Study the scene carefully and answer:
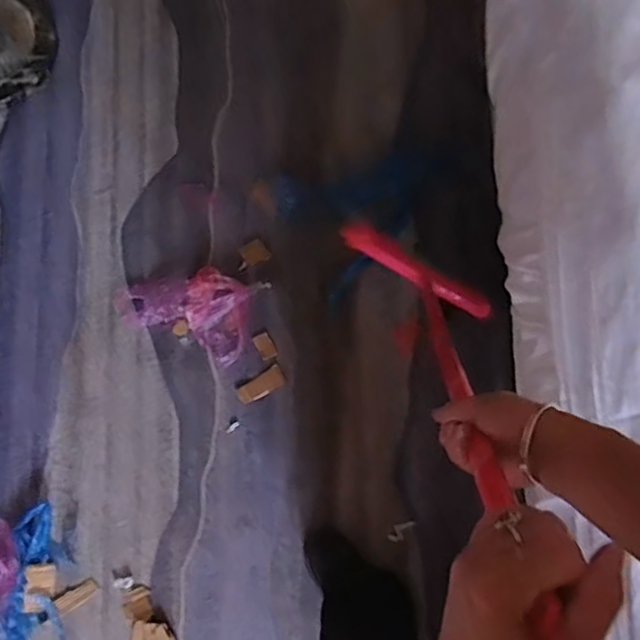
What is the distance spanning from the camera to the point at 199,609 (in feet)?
3.789

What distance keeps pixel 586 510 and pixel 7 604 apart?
1104 mm

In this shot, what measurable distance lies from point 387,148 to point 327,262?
276mm

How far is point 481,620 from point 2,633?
1.132 metres

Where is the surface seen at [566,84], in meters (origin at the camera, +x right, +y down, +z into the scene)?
(0.340, -0.320, 0.929)

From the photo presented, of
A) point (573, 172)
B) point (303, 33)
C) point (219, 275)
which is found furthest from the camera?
point (303, 33)

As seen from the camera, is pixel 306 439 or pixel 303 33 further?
pixel 303 33

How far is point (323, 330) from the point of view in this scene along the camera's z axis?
1.308m

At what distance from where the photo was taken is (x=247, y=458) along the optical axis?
1241 mm

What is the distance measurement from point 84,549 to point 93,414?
0.262 meters

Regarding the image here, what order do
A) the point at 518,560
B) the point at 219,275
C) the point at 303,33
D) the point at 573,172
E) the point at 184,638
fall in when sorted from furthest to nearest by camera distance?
the point at 303,33 → the point at 219,275 → the point at 184,638 → the point at 573,172 → the point at 518,560

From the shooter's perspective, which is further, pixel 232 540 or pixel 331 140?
pixel 331 140

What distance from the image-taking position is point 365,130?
4.606ft

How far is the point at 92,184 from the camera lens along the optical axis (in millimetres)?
1395

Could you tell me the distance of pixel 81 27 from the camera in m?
1.463

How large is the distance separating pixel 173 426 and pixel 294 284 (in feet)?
1.243

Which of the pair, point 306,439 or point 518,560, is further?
point 306,439

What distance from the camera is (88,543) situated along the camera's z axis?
1.177m

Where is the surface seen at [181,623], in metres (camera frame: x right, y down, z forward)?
(-0.262, 0.575, 1.146)

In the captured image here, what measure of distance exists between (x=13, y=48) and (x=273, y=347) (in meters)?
0.874

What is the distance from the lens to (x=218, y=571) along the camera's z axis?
1167mm

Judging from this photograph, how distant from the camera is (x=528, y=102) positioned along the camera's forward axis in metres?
1.021

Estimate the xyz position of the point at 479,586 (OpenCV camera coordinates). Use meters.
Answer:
(0.079, 0.133, 0.306)
